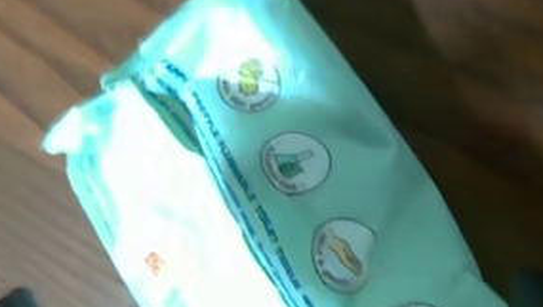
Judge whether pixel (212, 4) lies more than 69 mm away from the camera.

Yes

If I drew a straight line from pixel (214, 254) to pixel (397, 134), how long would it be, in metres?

0.042 m

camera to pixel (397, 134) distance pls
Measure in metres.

0.121 m

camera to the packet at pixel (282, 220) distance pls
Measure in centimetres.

11.2 cm

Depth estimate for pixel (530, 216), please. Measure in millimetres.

122 mm

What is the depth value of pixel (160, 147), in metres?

0.120 m

